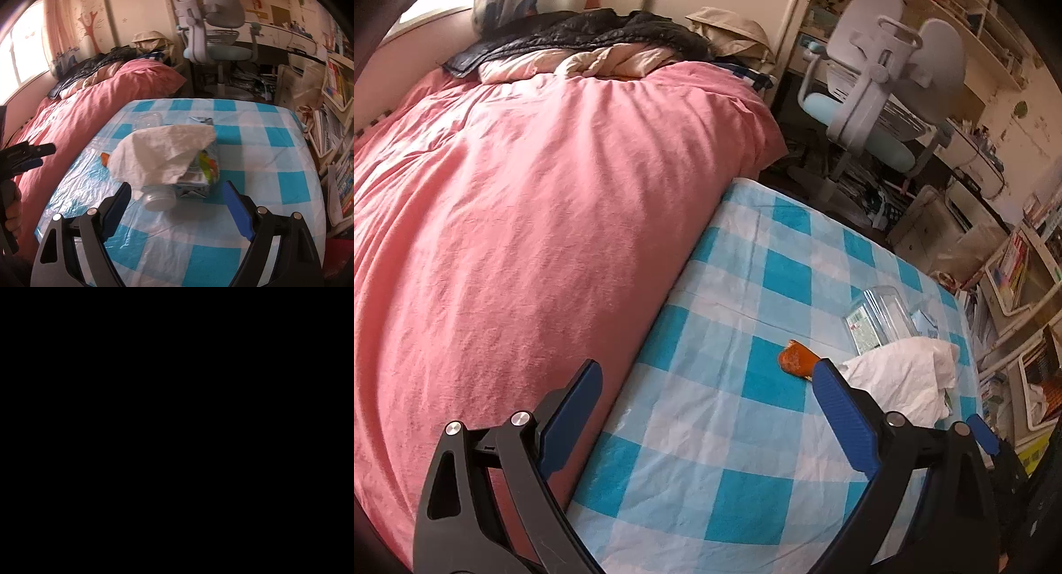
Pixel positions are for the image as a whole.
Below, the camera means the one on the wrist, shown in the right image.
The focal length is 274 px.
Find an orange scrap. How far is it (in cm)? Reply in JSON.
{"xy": [796, 360], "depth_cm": 20.7}
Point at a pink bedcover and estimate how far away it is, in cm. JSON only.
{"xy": [531, 211], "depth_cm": 17.8}
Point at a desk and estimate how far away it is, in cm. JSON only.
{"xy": [729, 442], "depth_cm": 16.8}
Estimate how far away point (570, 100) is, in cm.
31.3
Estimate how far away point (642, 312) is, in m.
0.20
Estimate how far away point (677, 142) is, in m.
0.29
